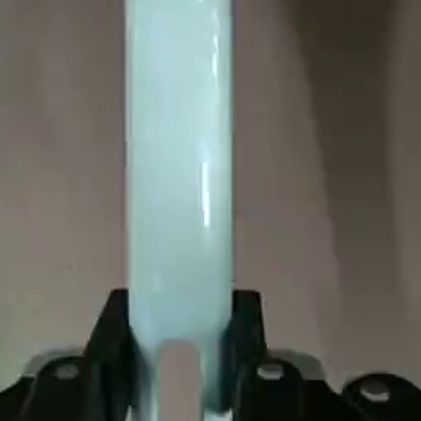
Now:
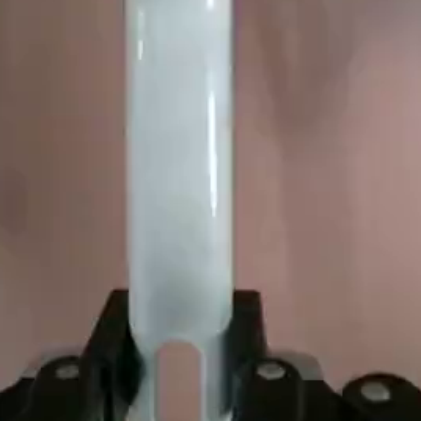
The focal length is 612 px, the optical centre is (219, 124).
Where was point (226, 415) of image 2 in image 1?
moved
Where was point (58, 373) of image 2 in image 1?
on the gripper
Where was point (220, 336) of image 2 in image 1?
moved
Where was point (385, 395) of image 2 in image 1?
on the gripper
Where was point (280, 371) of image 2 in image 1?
on the gripper
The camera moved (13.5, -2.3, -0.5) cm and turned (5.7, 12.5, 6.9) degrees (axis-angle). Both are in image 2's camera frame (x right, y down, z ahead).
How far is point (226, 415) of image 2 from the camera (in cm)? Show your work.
Same point in image 1: it moved, so can't triangulate
Depth by eye ≈ 13.2 cm
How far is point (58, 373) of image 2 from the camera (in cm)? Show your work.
Same point in image 1: it moves with the camera, so can't triangulate
Depth by eye ≈ 10.8 cm
